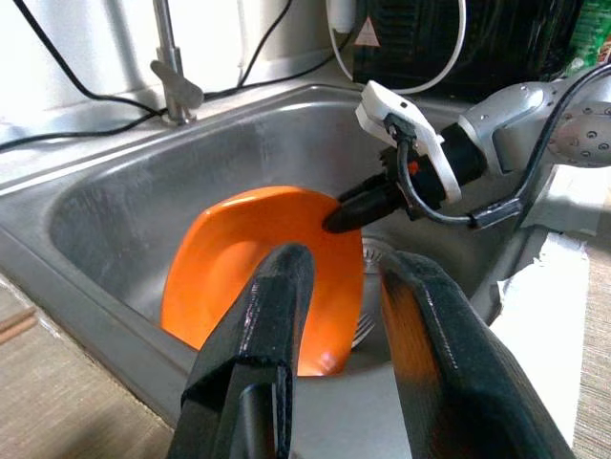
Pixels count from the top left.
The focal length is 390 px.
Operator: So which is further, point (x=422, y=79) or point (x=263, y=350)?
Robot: From the camera's viewpoint, the farther of point (x=422, y=79) and point (x=263, y=350) is point (x=422, y=79).
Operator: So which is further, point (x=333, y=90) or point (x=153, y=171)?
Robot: From the camera's viewpoint, the farther of point (x=333, y=90) and point (x=153, y=171) is point (x=333, y=90).
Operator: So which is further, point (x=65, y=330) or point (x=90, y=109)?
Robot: From the camera's viewpoint, the farther of point (x=65, y=330) and point (x=90, y=109) is point (x=90, y=109).
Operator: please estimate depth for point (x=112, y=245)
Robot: Measured from the camera, point (x=112, y=245) is 0.406 m away.
